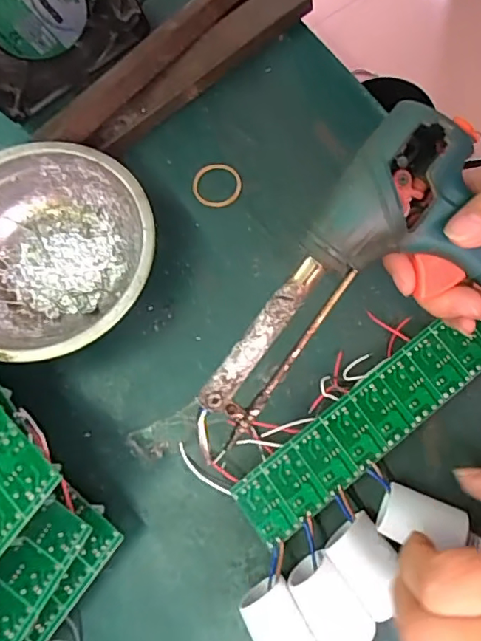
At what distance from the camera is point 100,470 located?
33.5cm

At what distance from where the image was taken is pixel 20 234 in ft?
1.206

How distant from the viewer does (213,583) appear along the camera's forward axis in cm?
31.1

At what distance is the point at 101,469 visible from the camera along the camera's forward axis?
0.335 m

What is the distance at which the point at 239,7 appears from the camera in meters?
0.366

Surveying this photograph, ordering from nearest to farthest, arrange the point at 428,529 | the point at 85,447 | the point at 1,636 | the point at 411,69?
the point at 428,529, the point at 1,636, the point at 85,447, the point at 411,69

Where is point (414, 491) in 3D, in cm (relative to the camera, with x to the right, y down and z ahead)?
(9.8, 9.0, 28.1)

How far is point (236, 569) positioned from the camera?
30.8cm

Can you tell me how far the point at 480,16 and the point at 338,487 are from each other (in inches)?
59.81

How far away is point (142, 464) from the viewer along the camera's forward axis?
1.084 feet

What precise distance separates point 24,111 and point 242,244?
0.186m

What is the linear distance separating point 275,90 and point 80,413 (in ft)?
0.818

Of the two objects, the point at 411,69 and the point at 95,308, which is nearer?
the point at 95,308

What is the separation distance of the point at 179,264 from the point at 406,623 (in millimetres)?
234

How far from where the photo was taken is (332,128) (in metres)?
0.346

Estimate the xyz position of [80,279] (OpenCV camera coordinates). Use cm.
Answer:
(-9.4, -3.1, 35.9)

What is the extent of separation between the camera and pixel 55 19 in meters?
0.343

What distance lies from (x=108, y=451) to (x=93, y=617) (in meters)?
0.083

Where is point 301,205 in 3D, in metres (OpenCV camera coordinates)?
(0.044, -0.080, 0.342)

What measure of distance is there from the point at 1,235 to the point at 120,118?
106 mm

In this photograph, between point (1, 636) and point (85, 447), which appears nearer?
point (1, 636)

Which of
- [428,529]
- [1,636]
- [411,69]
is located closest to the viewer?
[428,529]
